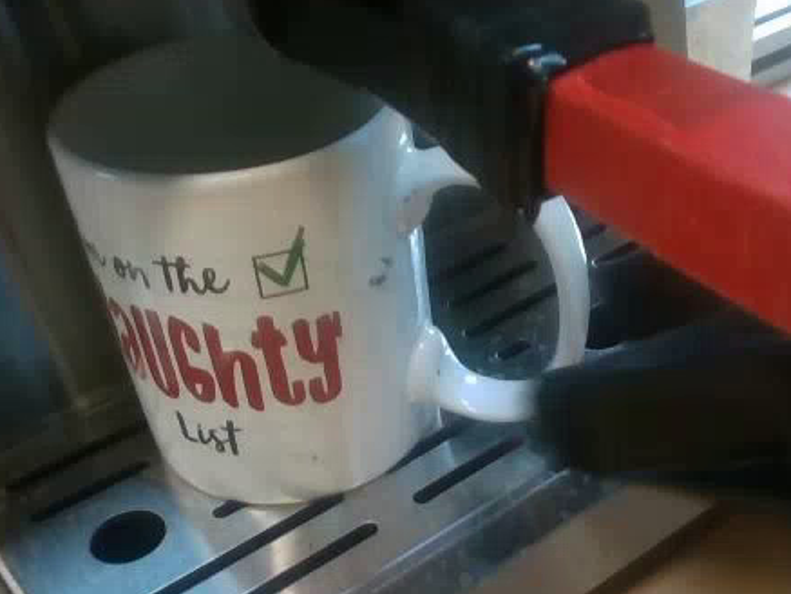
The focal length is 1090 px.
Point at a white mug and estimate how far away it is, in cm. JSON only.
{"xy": [250, 196], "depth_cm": 22.3}
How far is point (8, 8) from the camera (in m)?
0.252
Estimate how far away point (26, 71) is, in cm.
26.3
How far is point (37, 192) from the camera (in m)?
0.280
